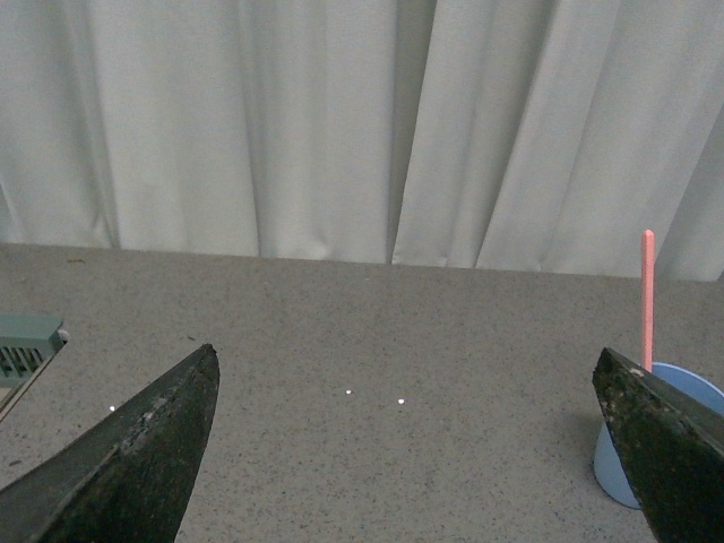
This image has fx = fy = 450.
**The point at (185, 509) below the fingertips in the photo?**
Yes.

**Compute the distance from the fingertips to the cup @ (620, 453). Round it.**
2 inches.

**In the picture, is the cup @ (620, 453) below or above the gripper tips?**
Below.

